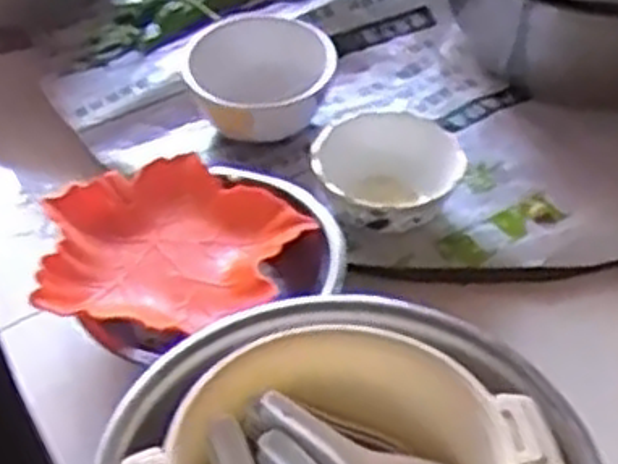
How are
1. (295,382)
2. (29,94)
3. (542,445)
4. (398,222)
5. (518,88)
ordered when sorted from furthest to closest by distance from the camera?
(29,94)
(518,88)
(398,222)
(295,382)
(542,445)

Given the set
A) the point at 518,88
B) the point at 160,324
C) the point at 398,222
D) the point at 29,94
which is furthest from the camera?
the point at 29,94

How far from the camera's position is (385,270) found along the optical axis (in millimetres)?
755

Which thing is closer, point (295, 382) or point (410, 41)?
point (295, 382)

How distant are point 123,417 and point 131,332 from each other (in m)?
0.111

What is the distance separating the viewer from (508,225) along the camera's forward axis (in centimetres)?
78.8

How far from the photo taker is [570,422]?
525 millimetres

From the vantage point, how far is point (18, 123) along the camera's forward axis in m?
1.100

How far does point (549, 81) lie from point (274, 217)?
0.292 m

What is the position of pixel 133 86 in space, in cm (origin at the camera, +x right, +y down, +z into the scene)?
(-16.1, -13.3, 91.4)

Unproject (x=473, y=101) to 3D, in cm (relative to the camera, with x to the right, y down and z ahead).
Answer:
(14.6, -11.6, 90.8)

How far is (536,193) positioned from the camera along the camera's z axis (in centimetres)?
79.6

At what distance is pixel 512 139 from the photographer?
2.826ft

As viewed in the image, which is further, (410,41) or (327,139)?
(410,41)

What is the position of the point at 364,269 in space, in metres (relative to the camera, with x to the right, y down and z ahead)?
(0.042, 0.028, 0.756)

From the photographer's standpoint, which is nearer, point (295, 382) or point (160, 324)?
point (295, 382)

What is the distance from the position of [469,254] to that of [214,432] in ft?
0.983

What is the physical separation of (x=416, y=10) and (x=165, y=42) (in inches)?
9.87

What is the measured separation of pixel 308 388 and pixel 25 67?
627 millimetres

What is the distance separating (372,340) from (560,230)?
10.34 inches

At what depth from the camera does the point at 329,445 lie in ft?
1.808

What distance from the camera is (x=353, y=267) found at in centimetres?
75.2

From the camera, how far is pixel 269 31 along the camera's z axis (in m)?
0.906
